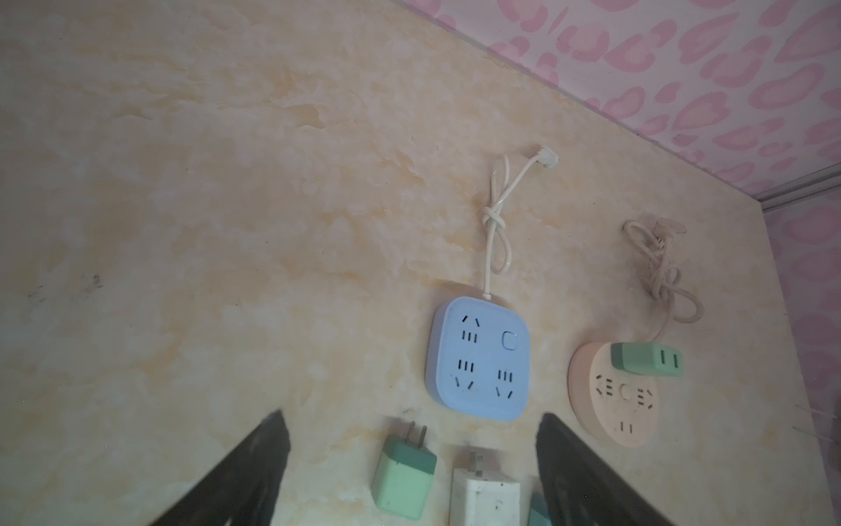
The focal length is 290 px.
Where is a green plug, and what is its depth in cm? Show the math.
Location: (641, 358)
Opposite edges: (646, 375), (647, 343)
Span in pixels = sqrt((647 - 646)^2 + (375 - 343)^2) = 32 px
True span ≈ 3.2 cm
Depth = focal length * true span / span in pixels = 290 * 3.2 / 32 = 29.0 cm
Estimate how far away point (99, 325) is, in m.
0.216
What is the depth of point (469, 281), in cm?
32.7
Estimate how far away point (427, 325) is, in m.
0.299
